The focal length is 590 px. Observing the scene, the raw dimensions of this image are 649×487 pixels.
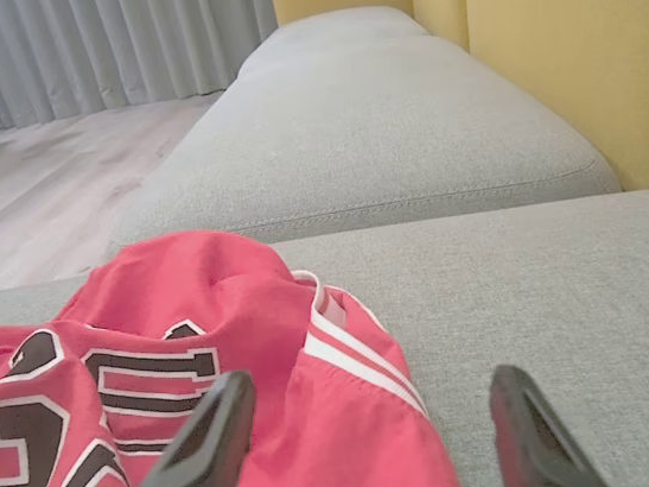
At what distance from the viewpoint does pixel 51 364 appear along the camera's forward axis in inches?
8.21

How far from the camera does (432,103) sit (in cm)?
77.6

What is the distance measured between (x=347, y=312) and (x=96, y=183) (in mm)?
2211

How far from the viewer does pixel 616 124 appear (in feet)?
2.10

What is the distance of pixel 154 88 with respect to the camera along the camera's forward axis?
378.2 cm

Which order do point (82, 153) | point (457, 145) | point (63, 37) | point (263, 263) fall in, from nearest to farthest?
point (263, 263) → point (457, 145) → point (82, 153) → point (63, 37)

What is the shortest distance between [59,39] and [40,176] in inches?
58.46

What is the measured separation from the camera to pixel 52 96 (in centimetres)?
380.9

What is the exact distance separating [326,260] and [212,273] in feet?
0.40

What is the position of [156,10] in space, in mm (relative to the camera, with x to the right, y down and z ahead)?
(-943, -1298, 3615)

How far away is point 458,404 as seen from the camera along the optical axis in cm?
22.3

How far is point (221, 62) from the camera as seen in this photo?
373.2cm

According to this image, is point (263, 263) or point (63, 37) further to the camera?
point (63, 37)

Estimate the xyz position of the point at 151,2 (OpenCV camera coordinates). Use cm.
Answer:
(-96.3, -132.9, 359.5)

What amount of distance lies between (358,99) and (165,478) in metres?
0.83

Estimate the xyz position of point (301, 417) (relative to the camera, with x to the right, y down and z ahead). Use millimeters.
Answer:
(-8, 58, 190)

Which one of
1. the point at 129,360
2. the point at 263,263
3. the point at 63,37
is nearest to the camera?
the point at 129,360

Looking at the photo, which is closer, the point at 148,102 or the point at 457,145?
the point at 457,145

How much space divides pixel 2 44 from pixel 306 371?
13.515 ft

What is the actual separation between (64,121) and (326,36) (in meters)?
2.47

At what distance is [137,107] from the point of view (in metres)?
3.73

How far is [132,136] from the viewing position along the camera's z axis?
2.99 metres
